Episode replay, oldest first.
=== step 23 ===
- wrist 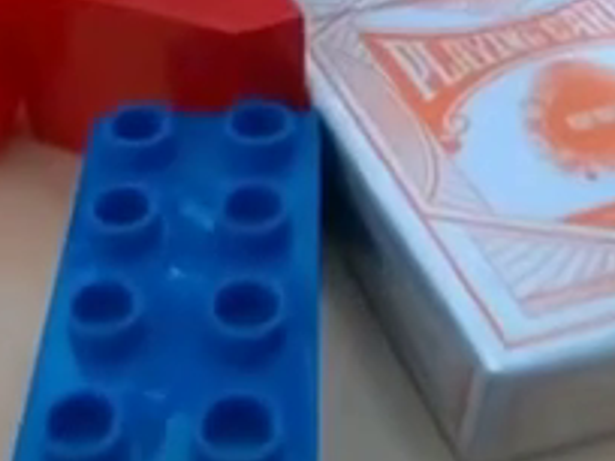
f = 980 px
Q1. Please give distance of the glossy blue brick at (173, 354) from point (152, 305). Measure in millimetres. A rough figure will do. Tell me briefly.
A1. Roughly 8mm.

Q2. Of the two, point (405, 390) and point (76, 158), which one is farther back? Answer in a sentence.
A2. I think point (76, 158).

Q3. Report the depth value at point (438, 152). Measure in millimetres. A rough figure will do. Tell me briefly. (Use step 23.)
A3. About 135mm.

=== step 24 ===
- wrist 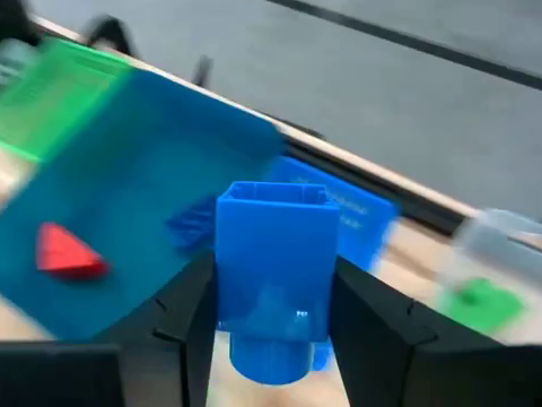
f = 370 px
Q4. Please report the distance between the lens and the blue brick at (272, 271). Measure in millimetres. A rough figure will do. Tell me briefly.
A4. Roughly 94mm from the viewpoint.

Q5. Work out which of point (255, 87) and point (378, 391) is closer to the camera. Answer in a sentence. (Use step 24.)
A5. Point (378, 391) is closest.

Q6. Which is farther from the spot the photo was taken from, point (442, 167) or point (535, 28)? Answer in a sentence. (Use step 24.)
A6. My answer is point (535, 28).

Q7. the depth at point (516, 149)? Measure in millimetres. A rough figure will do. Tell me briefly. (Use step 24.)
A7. Roughly 1500mm.

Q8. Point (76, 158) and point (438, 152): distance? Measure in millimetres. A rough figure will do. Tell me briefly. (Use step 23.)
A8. Estimated: 62mm.

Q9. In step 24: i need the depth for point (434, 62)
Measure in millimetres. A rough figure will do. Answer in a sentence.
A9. The depth is 1724mm.

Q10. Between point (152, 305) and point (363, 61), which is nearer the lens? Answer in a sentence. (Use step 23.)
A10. It's point (152, 305).

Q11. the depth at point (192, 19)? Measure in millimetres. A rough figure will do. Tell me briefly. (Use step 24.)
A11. 1839mm or so.

